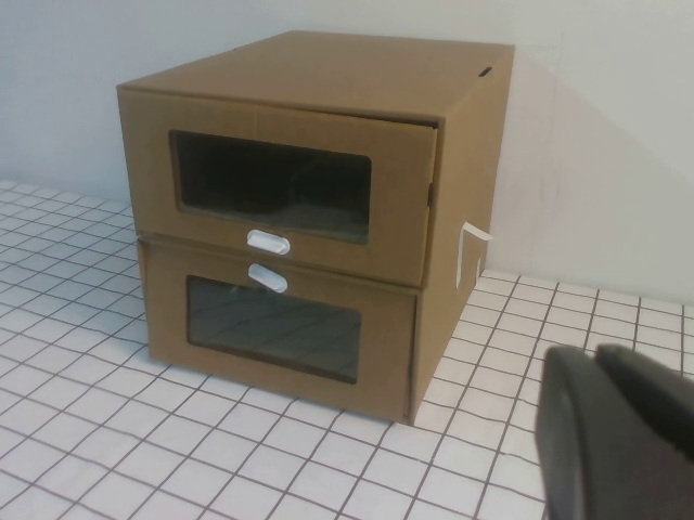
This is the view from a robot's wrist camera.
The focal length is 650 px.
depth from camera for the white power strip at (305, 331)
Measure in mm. There isn't a white power strip in this view.
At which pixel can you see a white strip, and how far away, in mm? (461, 255), 659 mm
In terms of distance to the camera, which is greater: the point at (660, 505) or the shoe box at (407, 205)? the shoe box at (407, 205)
